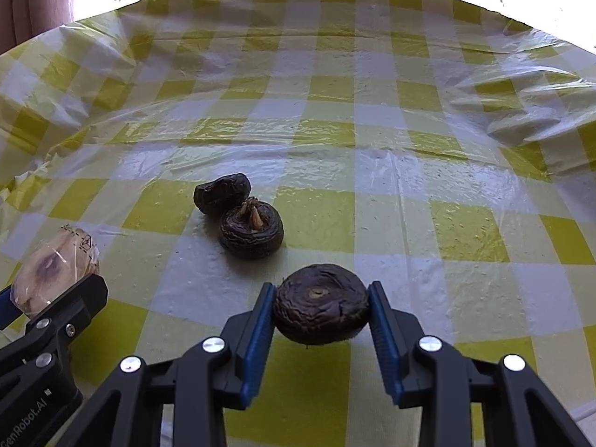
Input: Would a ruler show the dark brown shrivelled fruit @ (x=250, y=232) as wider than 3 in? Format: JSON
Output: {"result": false}
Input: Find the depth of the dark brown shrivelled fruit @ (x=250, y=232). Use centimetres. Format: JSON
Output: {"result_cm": 15.4}
